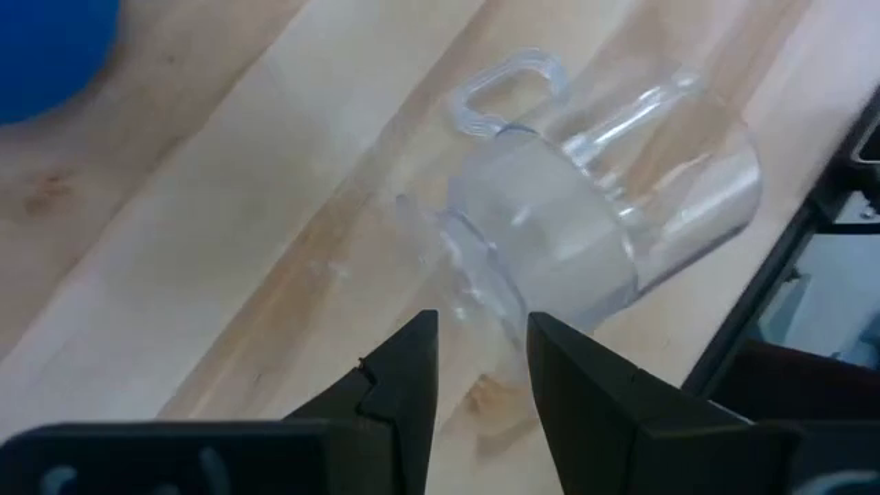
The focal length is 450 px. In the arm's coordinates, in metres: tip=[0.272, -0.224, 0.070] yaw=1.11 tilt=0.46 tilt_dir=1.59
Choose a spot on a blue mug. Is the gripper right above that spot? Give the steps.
Blue mug: at (37, 26)
Where the gripper would land: (405, 282)
Offset right in the image ≈ -0.096 m
Offset up in the image ≈ 0.073 m
Image right, in the arm's axes = (cos(yaw), sin(yaw)) = (cos(1.11), sin(1.11)) = (0.445, 0.896)
Image up, in the arm's axes = (-sin(yaw), cos(yaw)) = (-0.896, 0.445)
Move = offset right · image right + offset up · image up = -0.096 · (0.445, 0.896) + 0.073 · (-0.896, 0.445) = (-0.108, -0.054) m
Target = tip + move = (0.272, -0.224) + (-0.108, -0.054) = (0.164, -0.278) m
Length of the move = √((-0.108)² + (-0.054)²) = 0.121 m
Lined up (within 0.02 m)? 0.121 ≥ 0.02, so no
